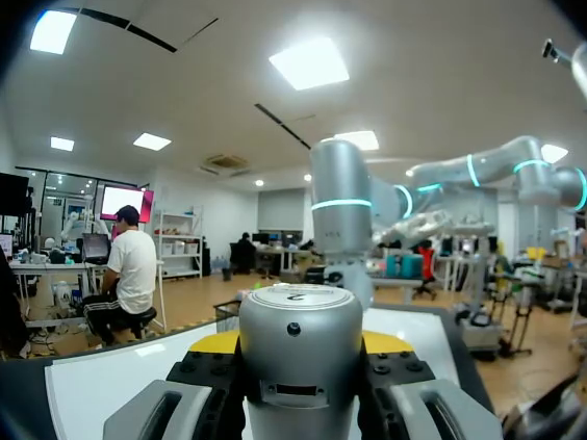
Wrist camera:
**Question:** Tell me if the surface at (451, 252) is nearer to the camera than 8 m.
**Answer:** Yep.

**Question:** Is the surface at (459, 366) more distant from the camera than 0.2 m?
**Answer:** Yep.

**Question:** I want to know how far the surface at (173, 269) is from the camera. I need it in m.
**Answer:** 4.36

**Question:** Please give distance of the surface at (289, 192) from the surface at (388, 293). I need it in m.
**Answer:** 3.65

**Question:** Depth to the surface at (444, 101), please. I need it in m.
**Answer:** 1.84

